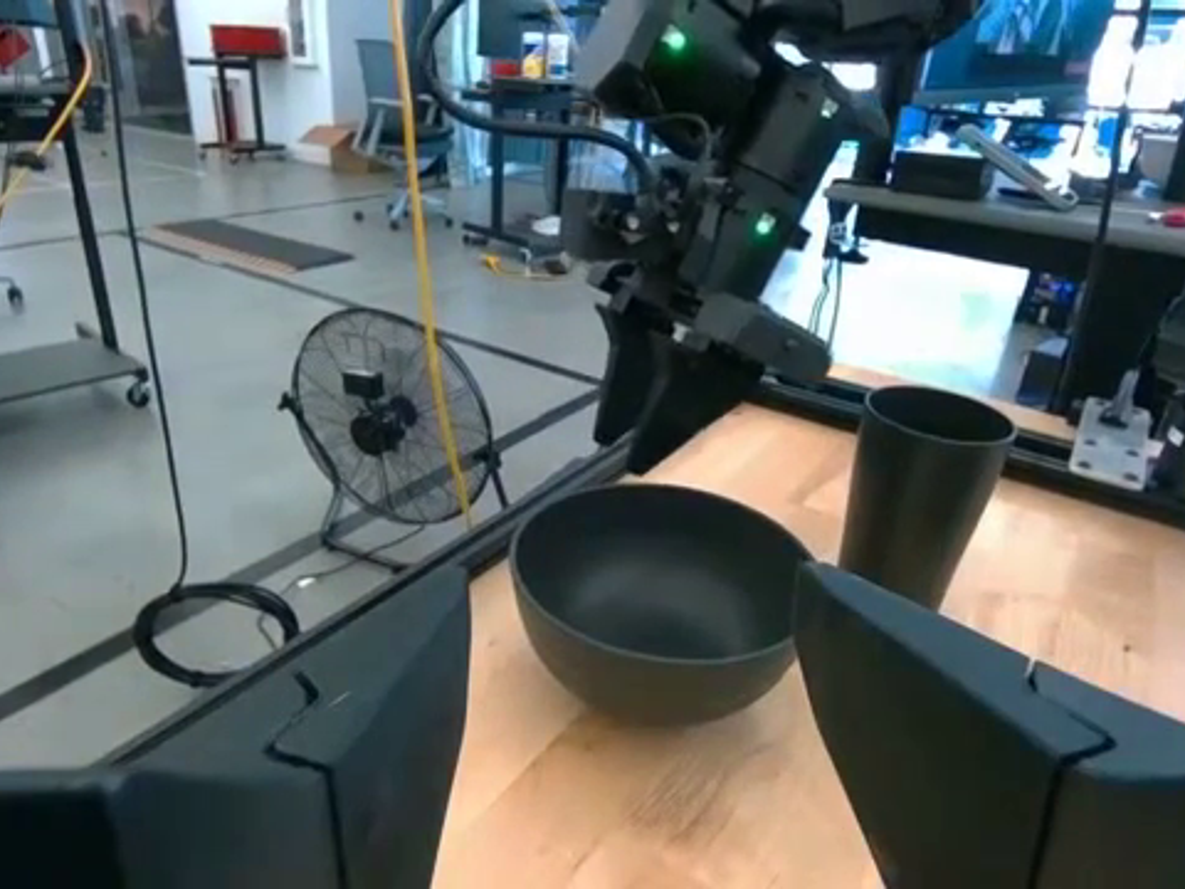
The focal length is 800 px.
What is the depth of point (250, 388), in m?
2.940
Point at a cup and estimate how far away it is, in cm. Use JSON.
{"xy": [904, 559], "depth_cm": 43.8}
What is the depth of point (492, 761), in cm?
37.0
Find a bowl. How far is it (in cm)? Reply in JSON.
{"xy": [652, 566], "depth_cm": 45.2}
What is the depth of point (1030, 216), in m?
0.964
